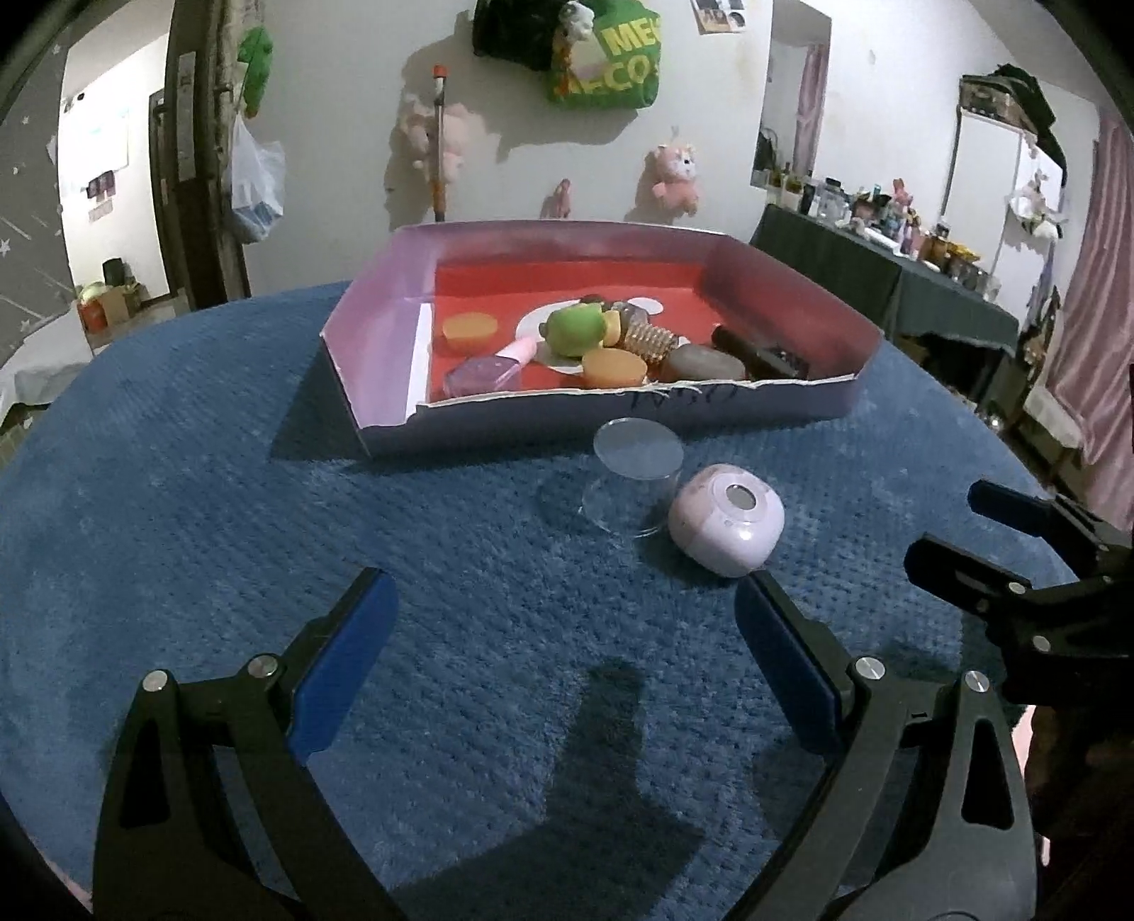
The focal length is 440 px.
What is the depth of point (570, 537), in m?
0.17
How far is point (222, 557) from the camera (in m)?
0.14
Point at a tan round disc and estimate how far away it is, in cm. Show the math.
Location: (608, 369)
Edges: (582, 368), (646, 368)
Size in the image = 646 − 582 = 64 px
Physical size ≈ 3.7 cm
Depth = focal length × physical size / size in the image = 440 × 3.7 / 64 = 25.4 cm
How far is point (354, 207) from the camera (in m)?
1.08
